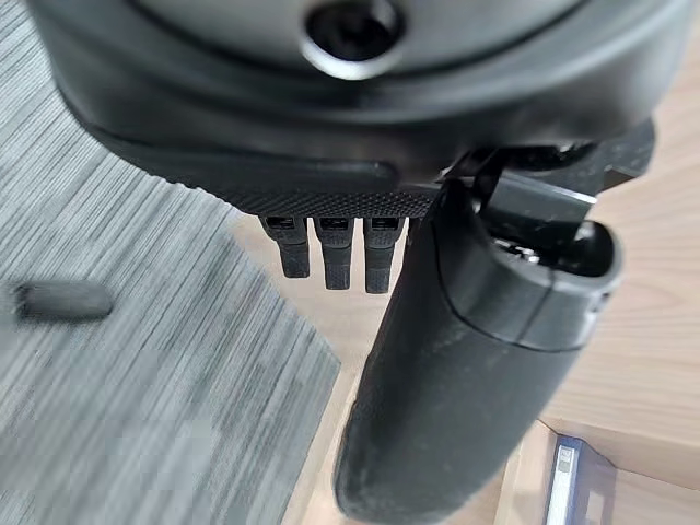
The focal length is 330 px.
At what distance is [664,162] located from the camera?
0.19 m

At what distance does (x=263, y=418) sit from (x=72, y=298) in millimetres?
401

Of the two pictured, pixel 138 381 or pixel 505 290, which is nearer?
pixel 505 290

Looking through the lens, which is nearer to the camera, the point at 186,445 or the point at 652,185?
the point at 652,185

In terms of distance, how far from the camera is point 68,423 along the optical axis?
0.48m

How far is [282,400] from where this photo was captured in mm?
729

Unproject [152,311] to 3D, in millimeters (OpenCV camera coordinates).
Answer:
(-364, 62, 566)

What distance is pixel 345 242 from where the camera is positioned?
148 millimetres

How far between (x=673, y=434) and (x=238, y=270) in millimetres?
699

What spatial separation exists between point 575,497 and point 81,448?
2.484 feet

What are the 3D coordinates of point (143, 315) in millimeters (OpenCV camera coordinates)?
(-373, 68, 557)

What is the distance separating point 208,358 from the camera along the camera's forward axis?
62.4cm

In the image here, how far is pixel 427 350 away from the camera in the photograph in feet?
0.20

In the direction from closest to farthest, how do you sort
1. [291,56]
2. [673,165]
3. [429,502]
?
[291,56]
[429,502]
[673,165]

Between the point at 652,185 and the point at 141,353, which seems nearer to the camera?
the point at 652,185

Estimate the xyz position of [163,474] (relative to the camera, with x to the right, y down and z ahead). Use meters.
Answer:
(-0.345, 0.339, 0.564)

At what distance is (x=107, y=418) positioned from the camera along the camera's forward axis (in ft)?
1.69

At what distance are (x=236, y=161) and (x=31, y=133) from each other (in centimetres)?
65.7

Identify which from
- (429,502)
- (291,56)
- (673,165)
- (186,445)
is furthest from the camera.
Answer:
(186,445)

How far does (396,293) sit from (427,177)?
24 mm

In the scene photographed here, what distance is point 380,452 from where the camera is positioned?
7.5cm

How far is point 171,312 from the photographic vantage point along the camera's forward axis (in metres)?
0.58

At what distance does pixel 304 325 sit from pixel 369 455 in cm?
71.0
